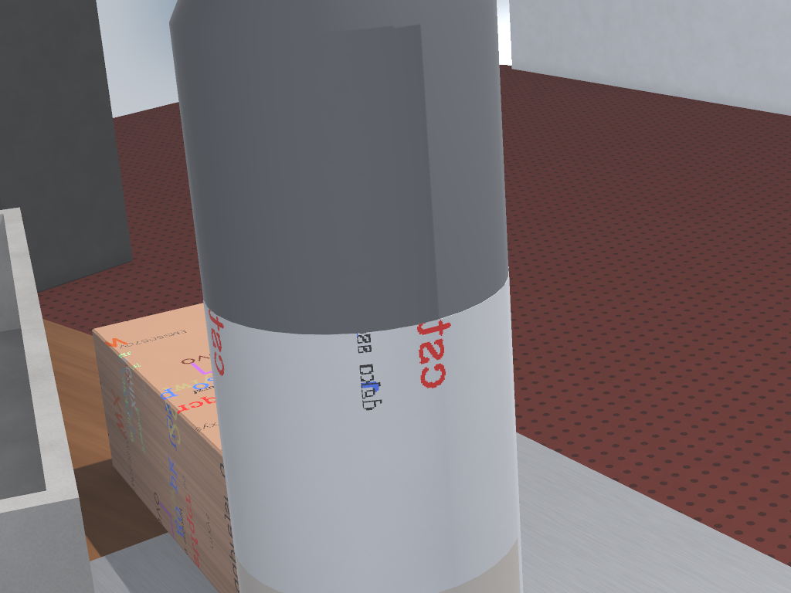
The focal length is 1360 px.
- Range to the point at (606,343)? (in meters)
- approx. 2.85 m
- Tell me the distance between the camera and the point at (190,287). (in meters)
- approx. 3.39 m
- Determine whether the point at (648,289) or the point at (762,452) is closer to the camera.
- the point at (762,452)
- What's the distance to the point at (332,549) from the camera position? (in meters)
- approx. 0.37 m
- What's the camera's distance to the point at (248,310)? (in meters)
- approx. 0.36 m
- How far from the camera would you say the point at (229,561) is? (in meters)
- approx. 0.51 m
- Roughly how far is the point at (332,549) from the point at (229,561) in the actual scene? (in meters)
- approx. 0.14 m
